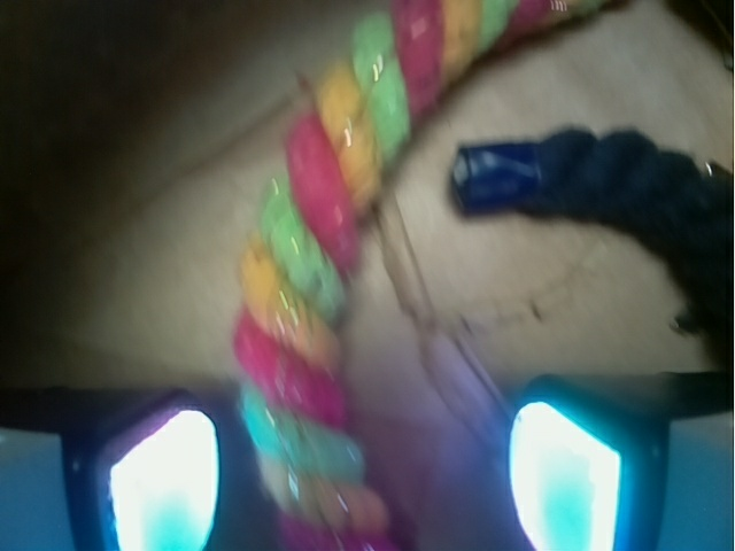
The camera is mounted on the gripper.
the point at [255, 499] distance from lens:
78 millimeters
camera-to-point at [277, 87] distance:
82 millimeters
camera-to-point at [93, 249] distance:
84 millimeters
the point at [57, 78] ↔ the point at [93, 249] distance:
37 millimeters
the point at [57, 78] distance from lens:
72 millimeters
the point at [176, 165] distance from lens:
83 millimeters
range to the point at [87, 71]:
74 millimeters
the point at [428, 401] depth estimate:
79 millimeters
